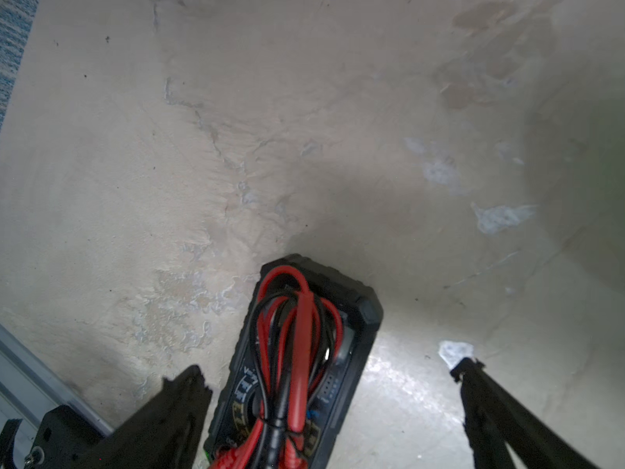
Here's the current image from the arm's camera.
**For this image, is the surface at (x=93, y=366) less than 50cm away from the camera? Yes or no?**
yes

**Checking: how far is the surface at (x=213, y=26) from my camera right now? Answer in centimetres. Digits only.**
17.6

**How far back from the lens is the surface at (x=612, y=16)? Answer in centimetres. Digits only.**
11.5

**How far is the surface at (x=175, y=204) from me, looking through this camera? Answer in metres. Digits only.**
0.188

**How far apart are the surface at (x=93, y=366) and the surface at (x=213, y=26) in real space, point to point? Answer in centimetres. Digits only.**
24.6

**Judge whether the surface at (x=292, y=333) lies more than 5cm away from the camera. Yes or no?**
yes

